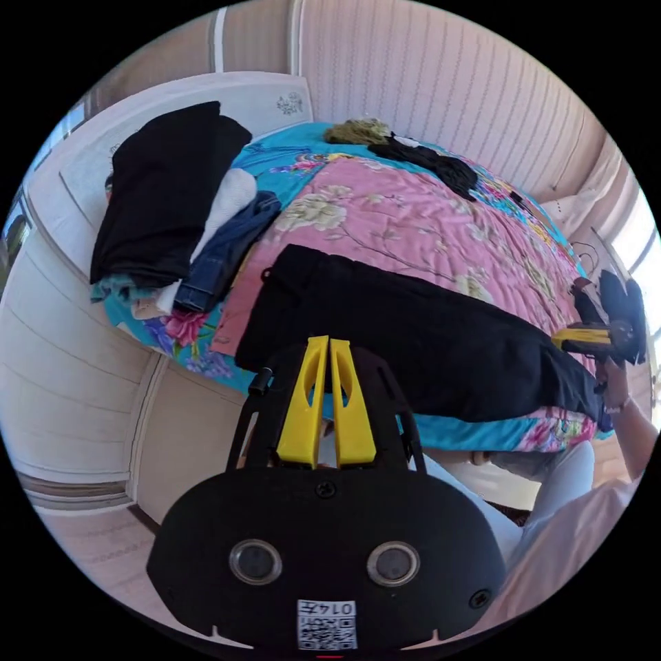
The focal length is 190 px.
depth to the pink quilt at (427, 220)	414 mm
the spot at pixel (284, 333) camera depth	230 mm
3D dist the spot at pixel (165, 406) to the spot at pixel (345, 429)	1133 mm
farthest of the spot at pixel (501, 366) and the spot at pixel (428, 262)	The spot at pixel (428, 262)
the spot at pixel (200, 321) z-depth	292 mm
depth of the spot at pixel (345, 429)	69 mm
